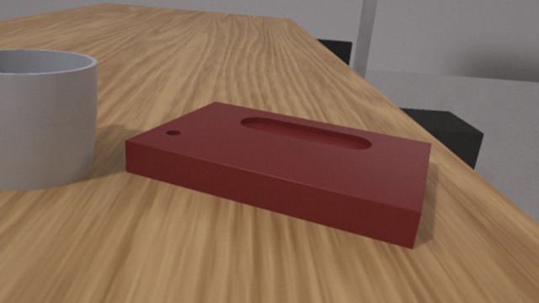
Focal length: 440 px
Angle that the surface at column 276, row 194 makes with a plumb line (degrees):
0
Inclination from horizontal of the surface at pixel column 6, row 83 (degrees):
89
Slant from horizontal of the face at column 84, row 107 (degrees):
85
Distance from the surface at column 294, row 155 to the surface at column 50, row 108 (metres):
0.167
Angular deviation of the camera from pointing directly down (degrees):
69
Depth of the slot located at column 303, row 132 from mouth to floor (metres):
0.006
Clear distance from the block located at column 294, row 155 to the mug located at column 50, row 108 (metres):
0.022
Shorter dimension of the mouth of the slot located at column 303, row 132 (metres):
0.038
